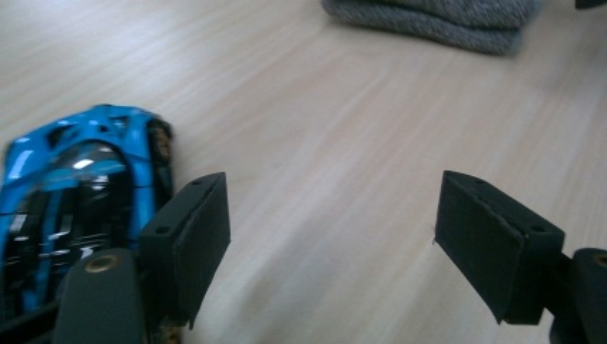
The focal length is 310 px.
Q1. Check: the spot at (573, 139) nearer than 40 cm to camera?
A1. Yes

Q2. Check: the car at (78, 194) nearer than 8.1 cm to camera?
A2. No

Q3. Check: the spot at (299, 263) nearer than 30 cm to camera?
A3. Yes

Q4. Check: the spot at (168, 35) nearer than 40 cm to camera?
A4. Yes

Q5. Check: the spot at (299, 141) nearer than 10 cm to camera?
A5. No

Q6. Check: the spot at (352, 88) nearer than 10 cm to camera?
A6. No

